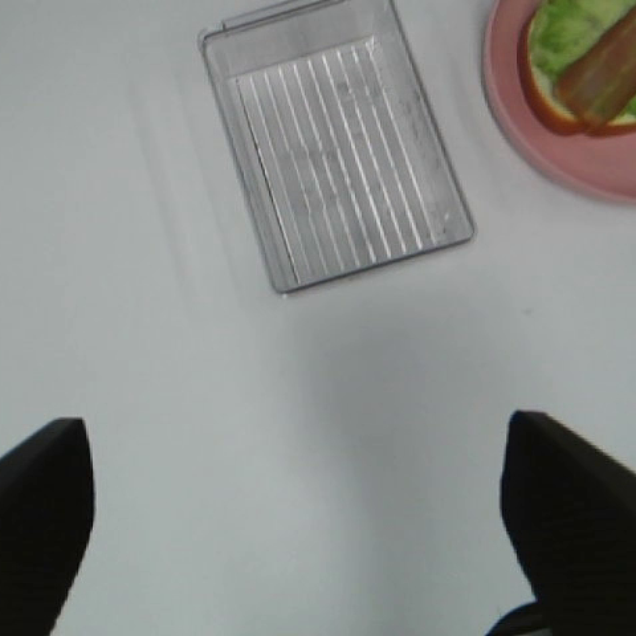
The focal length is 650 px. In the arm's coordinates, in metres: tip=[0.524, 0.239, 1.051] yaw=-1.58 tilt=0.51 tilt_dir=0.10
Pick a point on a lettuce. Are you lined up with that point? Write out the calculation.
Lettuce: pixel (567, 27)
Going straight down, the gripper lands at: (313, 407)
Error right in the image ≈ 0.171 m
Error up in the image ≈ 0.257 m
Image right, in the arm's axes = (cos(yaw), sin(yaw)) = (cos(-1.58), sin(-1.58)) = (-0.009, -1.000)
Image up, in the arm's axes = (-sin(yaw), cos(yaw)) = (1.000, -0.009)
Move = error right × image right + error up × image up = 0.171 × (-0.009, -1.000) + 0.257 × (1.000, -0.009) = (0.255, -0.173) m
Goal = tip + move = (0.524, 0.239) + (0.255, -0.173) = (0.779, 0.066) m
Distance to move = √(0.255² + (-0.173)²) = 0.308 m
Lined up (within 0.02 m)? 0.308 ≥ 0.02, so no
